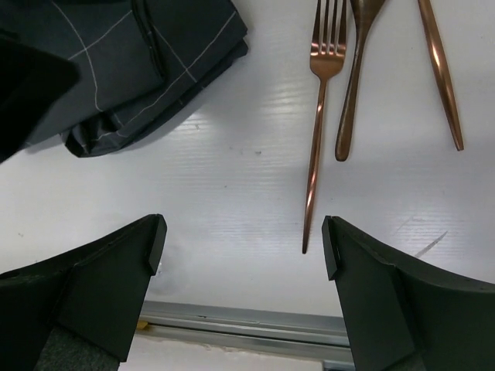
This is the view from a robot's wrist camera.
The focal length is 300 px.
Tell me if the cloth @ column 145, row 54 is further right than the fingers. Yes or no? no
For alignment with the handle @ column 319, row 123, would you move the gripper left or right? right
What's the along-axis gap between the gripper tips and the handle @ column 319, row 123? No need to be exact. roughly 12 centimetres
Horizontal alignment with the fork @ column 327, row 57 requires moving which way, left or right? right
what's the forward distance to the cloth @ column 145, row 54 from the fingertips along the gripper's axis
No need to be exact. roughly 18 centimetres
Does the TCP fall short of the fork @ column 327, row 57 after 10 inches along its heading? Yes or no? no
